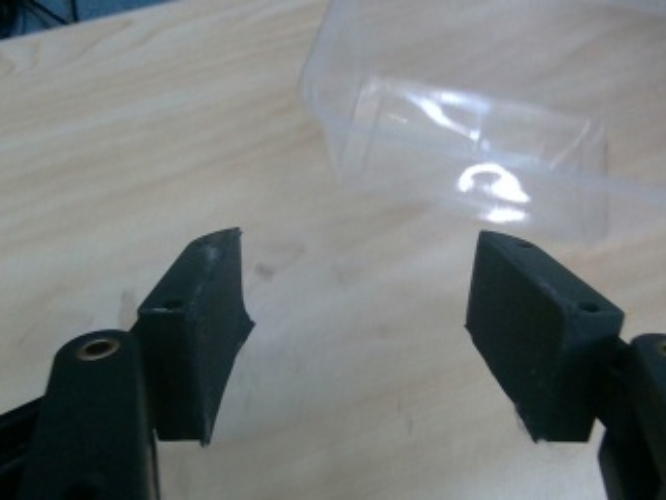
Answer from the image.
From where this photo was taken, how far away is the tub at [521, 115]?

254 millimeters

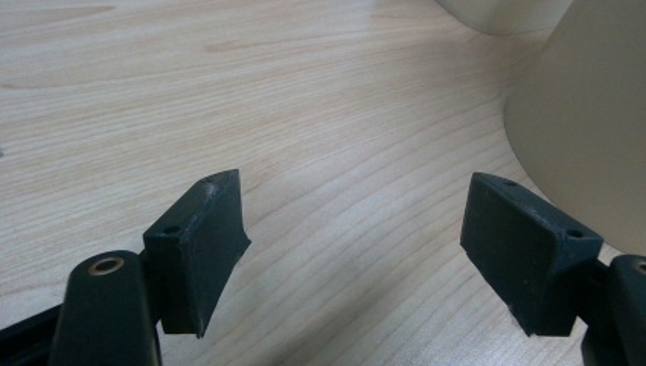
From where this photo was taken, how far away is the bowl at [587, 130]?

141 millimeters

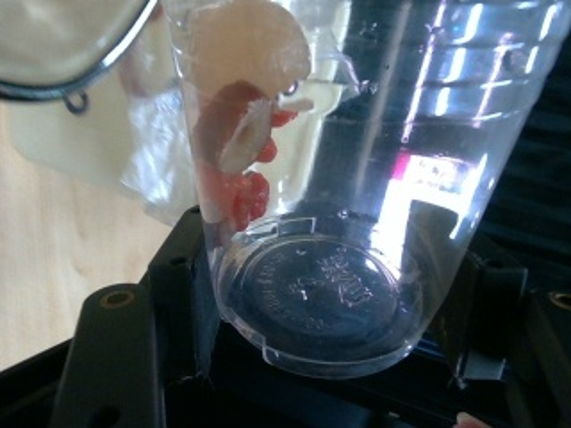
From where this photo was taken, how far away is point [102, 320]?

61 millimeters

